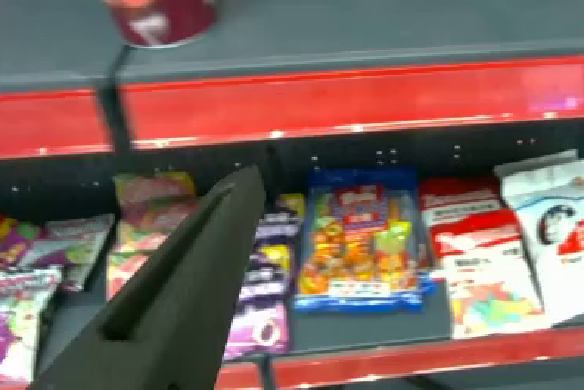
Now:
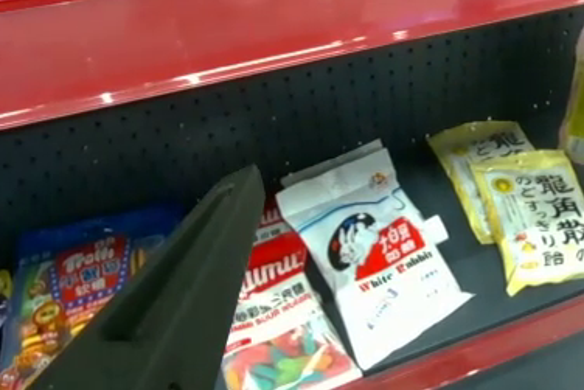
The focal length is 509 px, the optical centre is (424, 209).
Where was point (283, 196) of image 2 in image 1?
[505, 180]
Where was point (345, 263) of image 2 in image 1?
[549, 240]
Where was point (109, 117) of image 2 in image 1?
hidden
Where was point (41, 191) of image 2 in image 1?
[334, 143]
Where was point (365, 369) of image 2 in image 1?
[554, 322]
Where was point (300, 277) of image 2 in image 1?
[517, 243]
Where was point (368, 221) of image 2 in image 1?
[570, 212]
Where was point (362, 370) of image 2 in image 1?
[552, 323]
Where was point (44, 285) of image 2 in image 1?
[329, 209]
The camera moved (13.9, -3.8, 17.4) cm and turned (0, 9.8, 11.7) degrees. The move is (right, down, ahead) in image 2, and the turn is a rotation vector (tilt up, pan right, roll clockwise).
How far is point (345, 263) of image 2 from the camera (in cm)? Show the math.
Same point in image 1: (549, 240)
Lens distortion: small
Without the rotation = (549, 240) rotated by (0, -9.8, -11.7) degrees = (464, 223)
Parallax in x = 464 - 345 = 119 px
Pixels from centre = 464 - 424 = 40 px
Depth = (focal length * move right - pixels from centre * move ahead) / parallax = (509 * 13.9 - 40 * 17.4) / 119 = (7075.1 - 696) / 119 = 6379.1 / 119 = 53.6 cm
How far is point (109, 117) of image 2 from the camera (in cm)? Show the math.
Same point in image 1: hidden, so can't triangulate
Depth by eye ~ 52.6 cm
